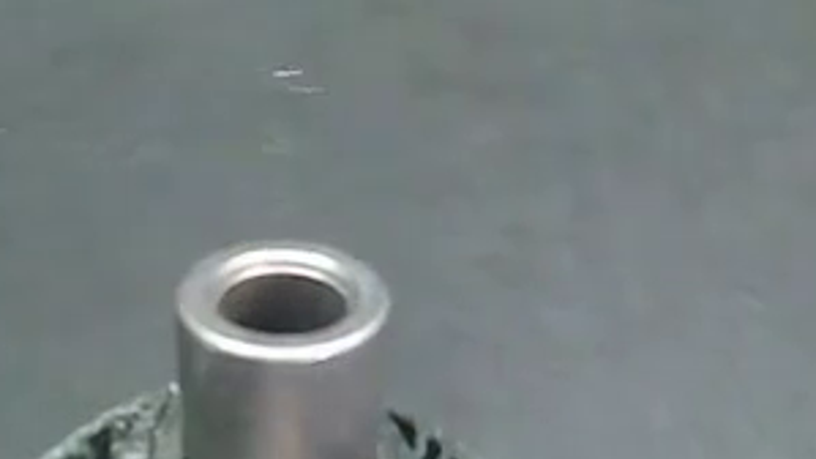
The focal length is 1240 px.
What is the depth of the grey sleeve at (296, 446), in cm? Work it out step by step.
Actual size: about 1.8 cm
Edge pixels: (184, 446), (375, 446)
Apparent size = 375 - 184 = 191 px
Distance = focal length * actual size / apparent size = 1240 * 1.8 / 191 = 11.7 cm
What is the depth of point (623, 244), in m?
0.247
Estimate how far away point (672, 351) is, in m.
0.249
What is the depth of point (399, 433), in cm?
12.5
